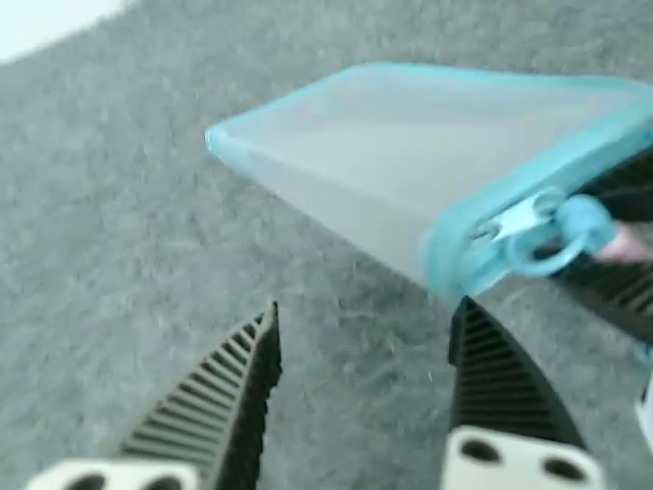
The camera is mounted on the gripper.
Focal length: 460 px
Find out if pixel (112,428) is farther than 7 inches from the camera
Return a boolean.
true

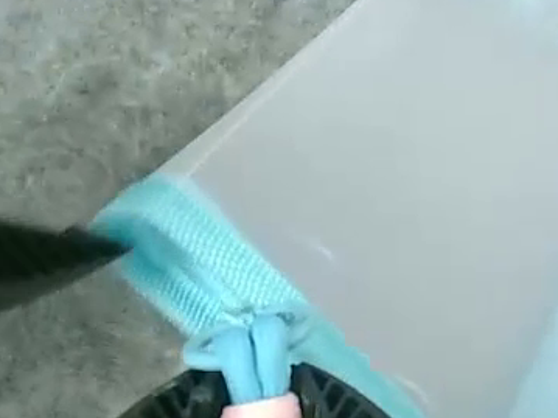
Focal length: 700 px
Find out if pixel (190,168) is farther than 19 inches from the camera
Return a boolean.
false

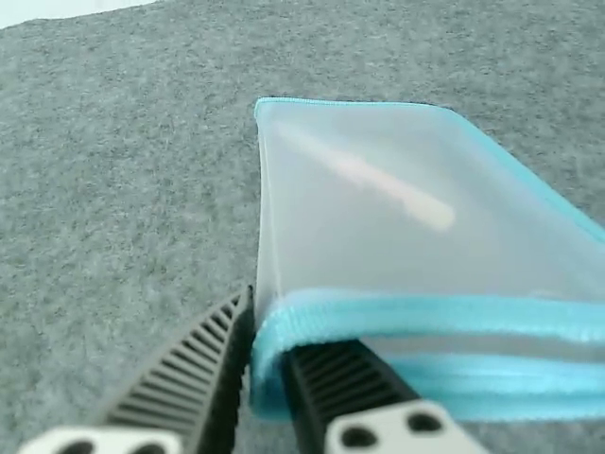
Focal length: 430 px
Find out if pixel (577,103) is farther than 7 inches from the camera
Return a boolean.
true

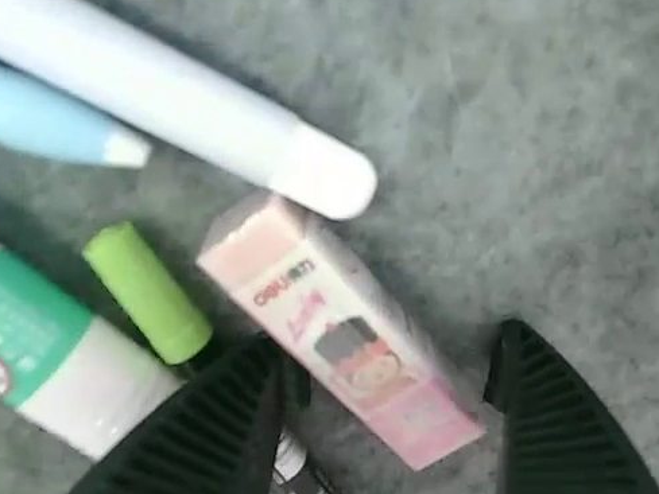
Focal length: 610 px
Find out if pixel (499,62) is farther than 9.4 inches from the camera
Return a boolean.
false

